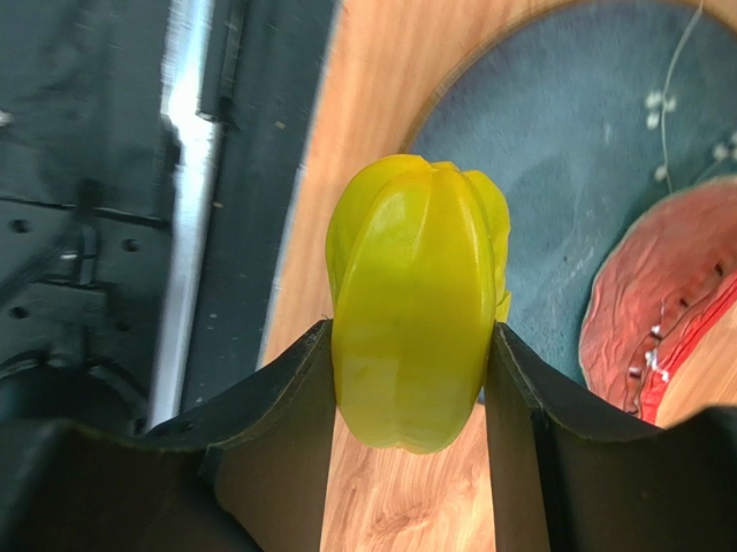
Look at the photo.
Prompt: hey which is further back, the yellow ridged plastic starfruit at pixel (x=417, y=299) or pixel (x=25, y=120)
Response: pixel (x=25, y=120)

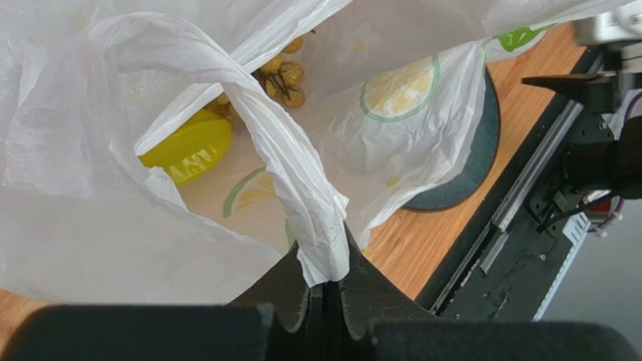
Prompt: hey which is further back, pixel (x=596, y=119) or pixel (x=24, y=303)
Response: pixel (x=596, y=119)

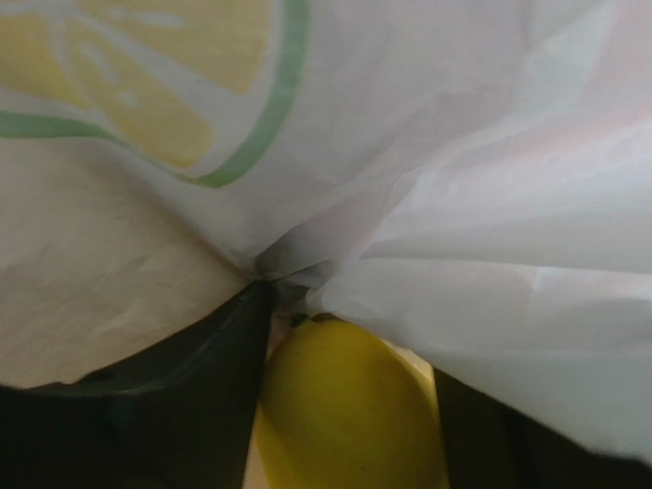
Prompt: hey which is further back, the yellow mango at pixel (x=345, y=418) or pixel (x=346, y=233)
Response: pixel (x=346, y=233)

